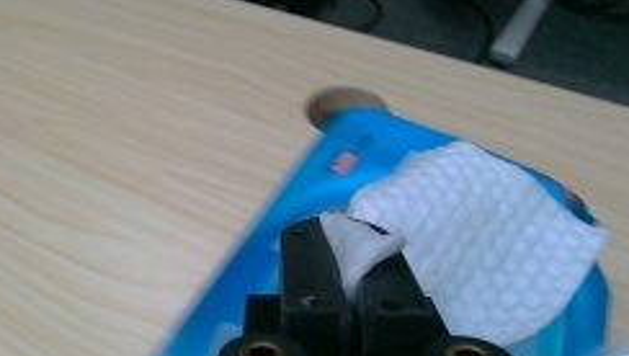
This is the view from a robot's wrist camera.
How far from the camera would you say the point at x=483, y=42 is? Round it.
~67 in
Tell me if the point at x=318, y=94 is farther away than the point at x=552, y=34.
no
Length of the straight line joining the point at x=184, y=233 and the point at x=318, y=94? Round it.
~5 in
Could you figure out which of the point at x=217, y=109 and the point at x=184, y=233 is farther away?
the point at x=217, y=109
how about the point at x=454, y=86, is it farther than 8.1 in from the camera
yes
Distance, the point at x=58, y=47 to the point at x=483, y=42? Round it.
~59 in
